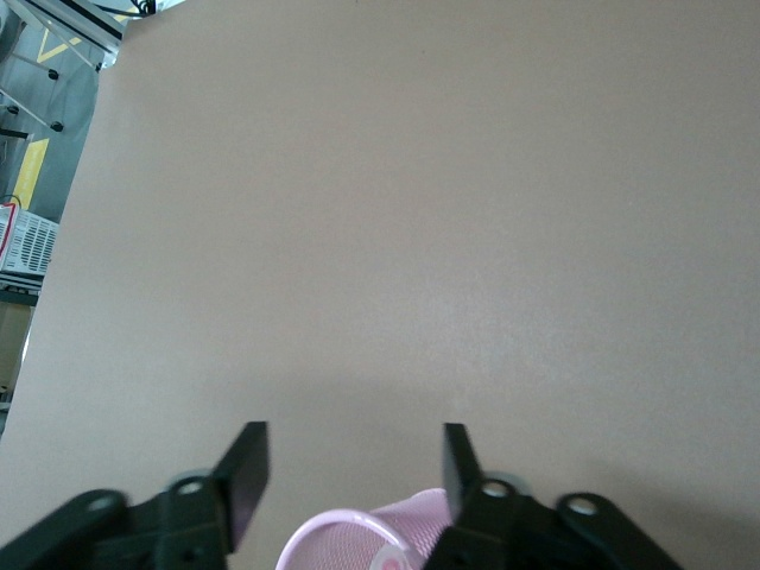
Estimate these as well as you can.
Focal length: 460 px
- fingertips to the pale pink cup @ (358, 540): 87 millimeters
